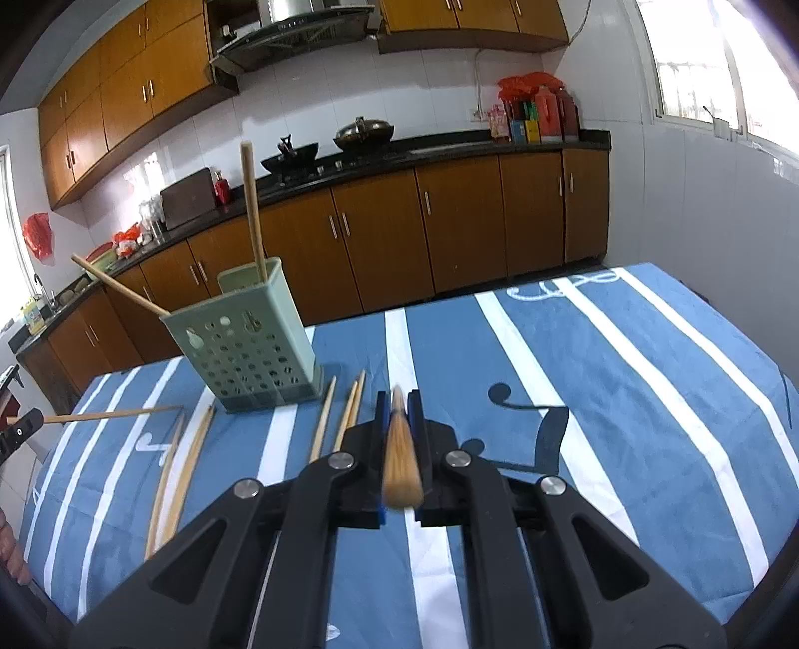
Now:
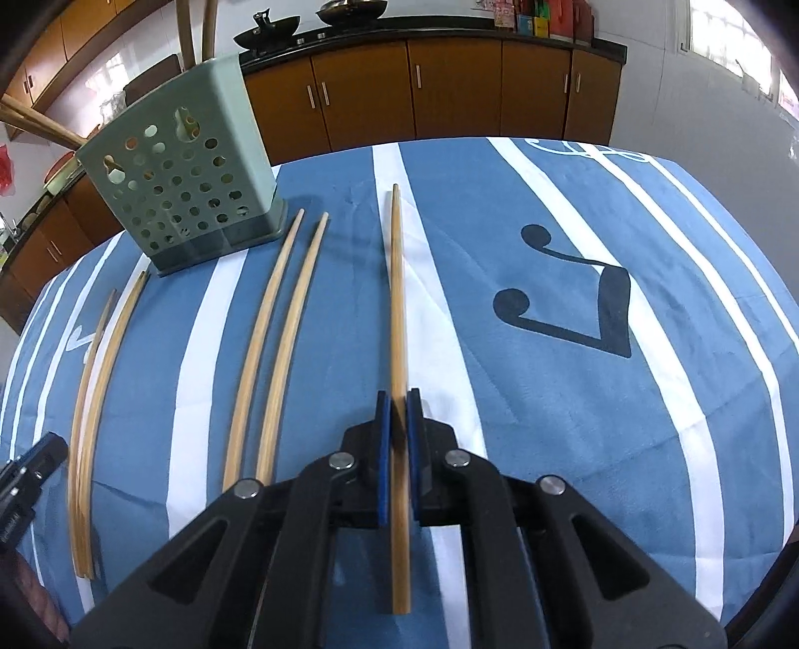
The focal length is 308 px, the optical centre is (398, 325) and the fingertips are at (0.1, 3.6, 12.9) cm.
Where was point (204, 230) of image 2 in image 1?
[265, 389]
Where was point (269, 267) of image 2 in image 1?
[314, 422]
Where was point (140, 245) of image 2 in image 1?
[210, 388]
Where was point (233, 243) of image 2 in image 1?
[286, 399]
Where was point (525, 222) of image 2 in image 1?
[492, 382]
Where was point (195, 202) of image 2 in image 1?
[258, 371]
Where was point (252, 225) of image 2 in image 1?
[300, 389]
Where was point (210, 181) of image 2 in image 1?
[270, 359]
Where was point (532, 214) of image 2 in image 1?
[499, 373]
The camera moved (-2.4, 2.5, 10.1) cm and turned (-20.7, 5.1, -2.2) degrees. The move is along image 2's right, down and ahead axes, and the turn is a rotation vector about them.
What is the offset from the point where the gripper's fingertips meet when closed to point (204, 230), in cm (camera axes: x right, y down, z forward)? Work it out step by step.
Match in image 1: (265, 389)
Lens distortion: too large to triangulate
Depth by eye: about 18.6 cm
Right of the camera: about -14.2 cm
Down from the camera: about -7.0 cm
From the fingertips = (right, down, depth) - fingertips = (-14.2, -7.0, 18.6) - (0.1, 3.6, 12.9) = (-14.3, -10.6, 5.7) cm
Would closing now pinch that exact spot? no
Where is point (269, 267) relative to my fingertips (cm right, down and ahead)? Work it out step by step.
Match in image 1: (314, 422)
Lens distortion: too large to triangulate
Depth by eye: about 19.0 cm
Right of the camera: about -8.6 cm
Down from the camera: about -3.9 cm
From the fingertips = (right, down, depth) - fingertips = (-8.6, -3.9, 19.0) - (0.1, 3.6, 12.9) = (-8.7, -7.5, 6.1) cm
Would closing now pinch that exact spot? no
